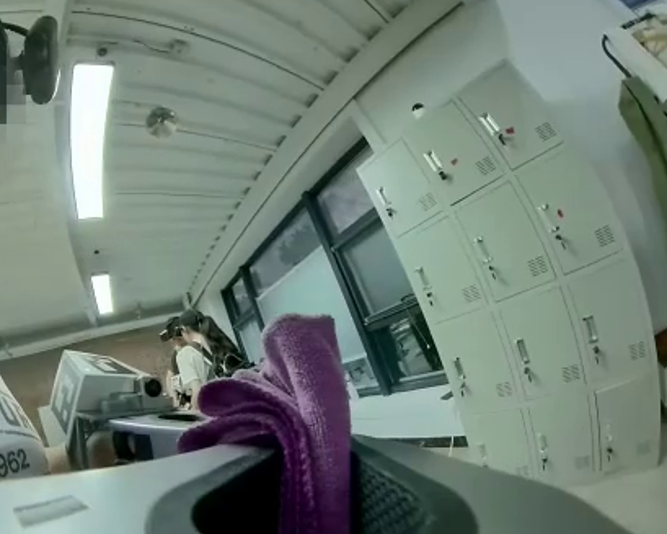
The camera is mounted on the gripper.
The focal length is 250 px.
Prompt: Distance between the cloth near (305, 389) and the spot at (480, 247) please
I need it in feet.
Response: 3.6 ft

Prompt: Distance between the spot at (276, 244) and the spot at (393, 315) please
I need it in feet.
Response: 6.0 ft

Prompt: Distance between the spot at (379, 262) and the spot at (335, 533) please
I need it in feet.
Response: 7.3 ft

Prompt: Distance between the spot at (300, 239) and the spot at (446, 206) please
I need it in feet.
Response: 6.7 ft

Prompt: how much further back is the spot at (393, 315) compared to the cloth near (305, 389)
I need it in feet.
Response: 6.7 ft

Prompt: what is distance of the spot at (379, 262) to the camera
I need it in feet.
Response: 7.4 ft

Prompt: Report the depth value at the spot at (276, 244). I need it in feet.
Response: 10.5 ft

